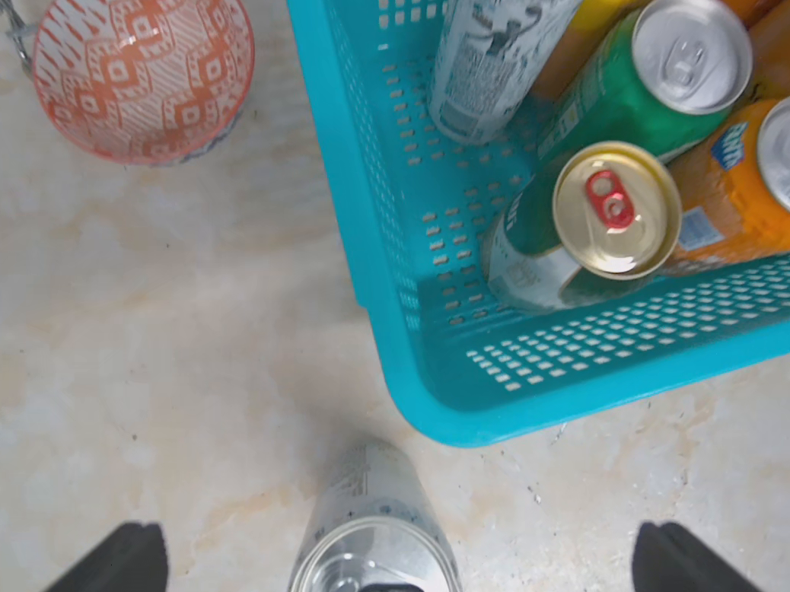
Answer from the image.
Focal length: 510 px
fingertip distance (the orange patterned bowl at (146, 38)): 12.4 inches
lateral correction for the teal basket at (491, 374): 2.0 inches to the right
the teal basket at (491, 374) ahead of fingertips along the approach axis: 5.2 inches
